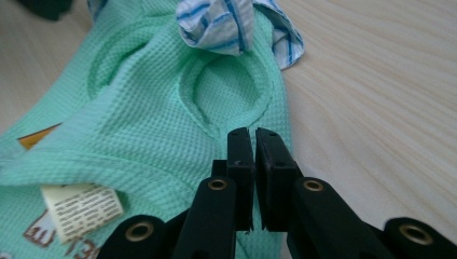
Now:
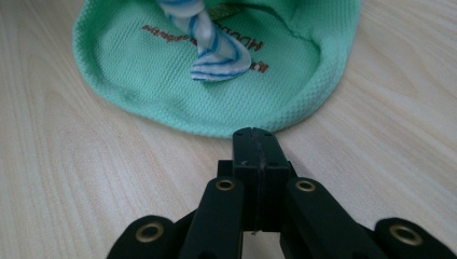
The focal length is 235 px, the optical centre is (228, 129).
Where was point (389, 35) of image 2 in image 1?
[308, 101]
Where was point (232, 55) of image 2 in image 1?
moved
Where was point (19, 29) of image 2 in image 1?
out of view
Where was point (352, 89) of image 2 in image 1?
hidden
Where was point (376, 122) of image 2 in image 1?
hidden
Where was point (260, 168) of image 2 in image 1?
on the gripper
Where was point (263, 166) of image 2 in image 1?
on the gripper
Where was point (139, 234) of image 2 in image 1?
on the gripper
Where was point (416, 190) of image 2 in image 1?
out of view
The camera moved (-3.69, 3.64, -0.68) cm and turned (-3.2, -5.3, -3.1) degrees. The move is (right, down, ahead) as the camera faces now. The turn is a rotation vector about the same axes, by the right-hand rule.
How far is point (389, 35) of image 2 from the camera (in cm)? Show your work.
In image 1: (308, 101)
Lens distortion: small
Without the rotation = (308, 101) rotated by (3.2, 5.3, 3.1) degrees = (336, 91)
Parallax in y = 91 − 35 = 56 px
Pixels from centre = 91 − 129 = -38 px
Depth = (focal length × move down − pixels from centre × move ahead) ÷ parallax = (235 × 3.64 − (-38) × (-0.68)) ÷ 56 = (855.4 − 25.84) ÷ 56 = 829.56 ÷ 56 = 14.8 cm
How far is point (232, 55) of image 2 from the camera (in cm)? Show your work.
In image 1: it moved, so can't triangulate
Depth ≈ 13.5 cm
